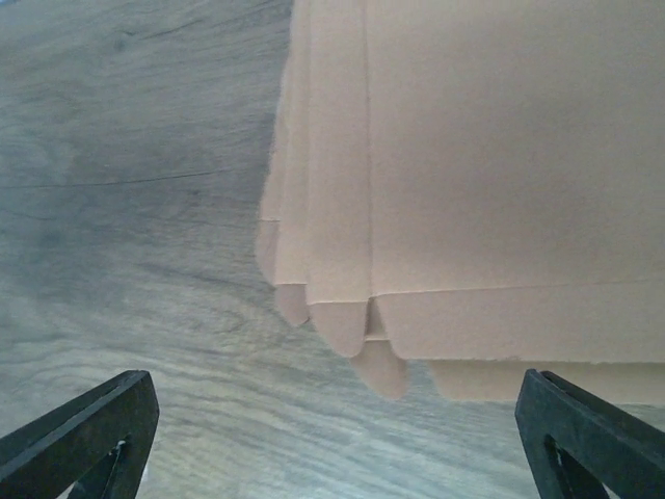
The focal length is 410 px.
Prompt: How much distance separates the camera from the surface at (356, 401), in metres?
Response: 0.228

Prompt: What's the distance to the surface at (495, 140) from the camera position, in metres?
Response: 0.174

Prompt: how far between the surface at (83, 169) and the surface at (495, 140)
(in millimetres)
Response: 357

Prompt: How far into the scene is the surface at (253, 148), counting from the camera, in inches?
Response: 11.4

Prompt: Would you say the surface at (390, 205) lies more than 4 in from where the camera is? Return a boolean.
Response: true

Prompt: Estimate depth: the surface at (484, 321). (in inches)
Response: 6.0

